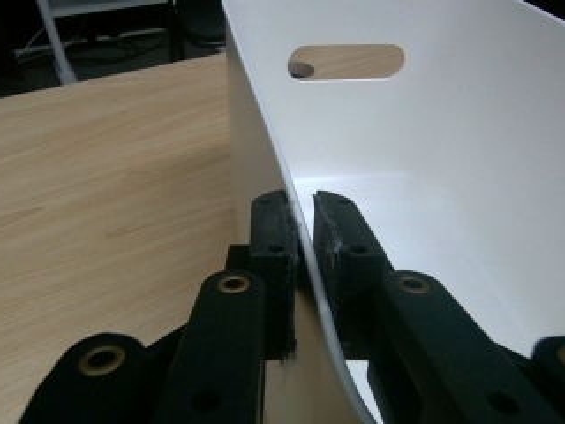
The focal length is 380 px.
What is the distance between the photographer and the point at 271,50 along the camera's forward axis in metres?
0.26

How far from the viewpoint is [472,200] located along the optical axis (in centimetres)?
28.8

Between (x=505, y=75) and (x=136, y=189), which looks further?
(x=136, y=189)

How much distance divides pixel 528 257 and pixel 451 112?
4.65 inches

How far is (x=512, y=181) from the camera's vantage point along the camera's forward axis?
0.26 meters

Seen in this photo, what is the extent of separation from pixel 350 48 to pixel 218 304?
55.0cm

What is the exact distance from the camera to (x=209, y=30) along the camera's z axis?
3.372ft

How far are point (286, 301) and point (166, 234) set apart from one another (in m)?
0.22

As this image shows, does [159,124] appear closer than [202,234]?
No

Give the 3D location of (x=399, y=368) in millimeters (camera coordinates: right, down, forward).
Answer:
(20, 27, 67)

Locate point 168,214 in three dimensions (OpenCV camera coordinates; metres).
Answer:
(-0.087, 0.002, 0.290)

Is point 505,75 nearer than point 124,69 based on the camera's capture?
Yes

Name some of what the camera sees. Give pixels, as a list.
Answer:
- thin white wall (302, 239)

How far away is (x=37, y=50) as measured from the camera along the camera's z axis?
1.69 metres

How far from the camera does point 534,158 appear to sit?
24.3cm

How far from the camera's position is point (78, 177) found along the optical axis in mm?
314

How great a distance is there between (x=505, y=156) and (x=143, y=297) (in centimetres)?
25.3

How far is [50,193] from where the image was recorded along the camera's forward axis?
29.8 centimetres
